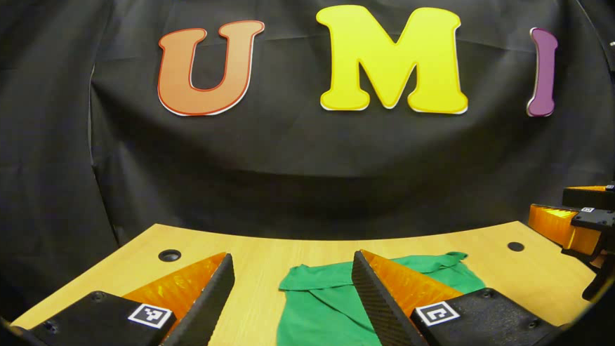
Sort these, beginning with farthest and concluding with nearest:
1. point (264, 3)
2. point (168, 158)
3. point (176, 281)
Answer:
point (168, 158), point (264, 3), point (176, 281)

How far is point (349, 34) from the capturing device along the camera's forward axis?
15.31 inches

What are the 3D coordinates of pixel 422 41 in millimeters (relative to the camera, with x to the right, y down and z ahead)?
(257, -314, 362)

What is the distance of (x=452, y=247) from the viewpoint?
0.444m

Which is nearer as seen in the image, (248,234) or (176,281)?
(176,281)

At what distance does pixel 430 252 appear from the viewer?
43.7 centimetres

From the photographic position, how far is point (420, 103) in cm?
41.0

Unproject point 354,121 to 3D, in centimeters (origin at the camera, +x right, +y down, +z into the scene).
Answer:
(9.7, -11.8, 44.4)

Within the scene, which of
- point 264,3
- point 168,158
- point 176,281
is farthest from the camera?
point 168,158

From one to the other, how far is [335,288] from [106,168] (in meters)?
0.751

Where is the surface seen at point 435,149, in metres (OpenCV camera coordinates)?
(0.281, -0.054, 0.433)

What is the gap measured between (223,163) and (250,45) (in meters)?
0.313

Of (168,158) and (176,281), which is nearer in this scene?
(176,281)

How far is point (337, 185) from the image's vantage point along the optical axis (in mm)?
482

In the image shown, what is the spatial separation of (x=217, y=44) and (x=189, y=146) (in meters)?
0.287

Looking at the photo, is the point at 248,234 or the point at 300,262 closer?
the point at 300,262

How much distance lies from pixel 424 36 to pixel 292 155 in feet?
1.403

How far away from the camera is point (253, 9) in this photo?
39.0 centimetres

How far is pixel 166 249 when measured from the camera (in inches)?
16.52

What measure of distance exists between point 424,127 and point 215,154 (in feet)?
1.527

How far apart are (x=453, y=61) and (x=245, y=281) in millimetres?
666

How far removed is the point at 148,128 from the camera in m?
0.469

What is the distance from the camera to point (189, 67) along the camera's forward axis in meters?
0.427
